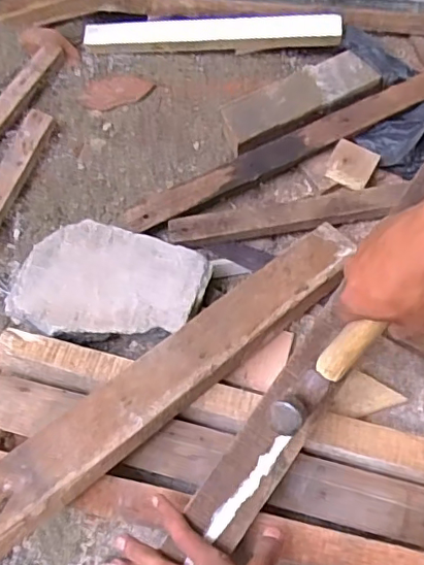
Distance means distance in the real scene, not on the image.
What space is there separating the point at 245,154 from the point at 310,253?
16.0cm

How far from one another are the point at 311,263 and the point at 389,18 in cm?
40.1

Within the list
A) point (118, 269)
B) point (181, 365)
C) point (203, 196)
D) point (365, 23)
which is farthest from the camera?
point (365, 23)

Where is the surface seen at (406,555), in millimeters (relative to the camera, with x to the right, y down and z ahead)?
(181, 254, 536)

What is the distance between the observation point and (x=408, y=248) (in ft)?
1.239

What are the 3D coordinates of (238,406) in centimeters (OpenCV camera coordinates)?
(2.8, 12.8, 59.9)

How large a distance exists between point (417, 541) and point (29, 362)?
432mm

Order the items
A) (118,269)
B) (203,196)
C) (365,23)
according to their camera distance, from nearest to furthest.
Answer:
(118,269) → (203,196) → (365,23)

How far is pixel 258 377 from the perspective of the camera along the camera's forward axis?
644 millimetres

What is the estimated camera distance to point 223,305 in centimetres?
62.2

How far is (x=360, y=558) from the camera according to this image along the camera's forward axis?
53.5 cm

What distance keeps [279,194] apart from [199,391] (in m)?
0.313

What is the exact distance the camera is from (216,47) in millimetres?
830

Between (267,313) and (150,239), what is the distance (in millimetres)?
156

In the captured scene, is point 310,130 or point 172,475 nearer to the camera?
point 172,475

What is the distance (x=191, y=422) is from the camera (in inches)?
24.15

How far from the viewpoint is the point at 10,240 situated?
74.5cm

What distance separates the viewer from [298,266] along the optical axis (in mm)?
659

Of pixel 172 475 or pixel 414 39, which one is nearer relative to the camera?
pixel 172 475

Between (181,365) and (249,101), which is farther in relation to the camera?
(249,101)

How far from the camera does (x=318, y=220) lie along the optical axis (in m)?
0.718

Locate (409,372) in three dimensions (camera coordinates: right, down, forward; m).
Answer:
(0.226, 0.104, 0.670)

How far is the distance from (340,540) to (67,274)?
388 millimetres
